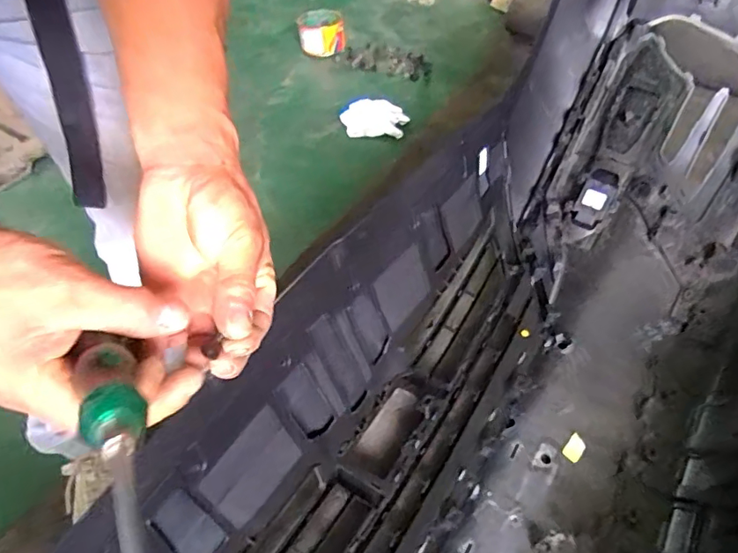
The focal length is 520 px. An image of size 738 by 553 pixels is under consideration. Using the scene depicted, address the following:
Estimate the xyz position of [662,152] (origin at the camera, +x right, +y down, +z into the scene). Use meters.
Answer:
(0.583, -0.246, 1.037)

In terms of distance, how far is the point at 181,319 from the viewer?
0.285 meters

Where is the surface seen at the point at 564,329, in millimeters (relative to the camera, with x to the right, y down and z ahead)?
(373, 102, 996)

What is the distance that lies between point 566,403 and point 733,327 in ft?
1.074

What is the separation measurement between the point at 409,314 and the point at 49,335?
691mm

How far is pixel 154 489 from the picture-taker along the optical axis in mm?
554

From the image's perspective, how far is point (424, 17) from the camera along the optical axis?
7.219ft

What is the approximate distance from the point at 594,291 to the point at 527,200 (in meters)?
0.244

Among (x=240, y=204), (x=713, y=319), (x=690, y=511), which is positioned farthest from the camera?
(x=713, y=319)

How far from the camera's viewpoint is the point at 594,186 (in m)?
1.066

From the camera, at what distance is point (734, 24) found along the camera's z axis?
1.021 meters

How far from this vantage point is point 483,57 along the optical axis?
6.576 feet

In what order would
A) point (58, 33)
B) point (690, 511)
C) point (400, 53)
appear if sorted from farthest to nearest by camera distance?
1. point (400, 53)
2. point (690, 511)
3. point (58, 33)

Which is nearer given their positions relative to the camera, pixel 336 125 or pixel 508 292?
pixel 508 292

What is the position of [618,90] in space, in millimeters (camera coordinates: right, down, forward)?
(518, -386, 1084)

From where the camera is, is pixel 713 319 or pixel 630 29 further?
pixel 630 29

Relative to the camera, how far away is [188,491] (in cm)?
59.3

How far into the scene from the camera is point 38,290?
247mm

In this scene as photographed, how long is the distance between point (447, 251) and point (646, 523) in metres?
0.528

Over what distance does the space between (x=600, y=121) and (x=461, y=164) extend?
1.177 feet

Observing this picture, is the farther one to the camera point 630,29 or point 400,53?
point 400,53

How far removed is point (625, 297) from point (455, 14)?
1.718 m

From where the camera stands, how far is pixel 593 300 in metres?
1.018
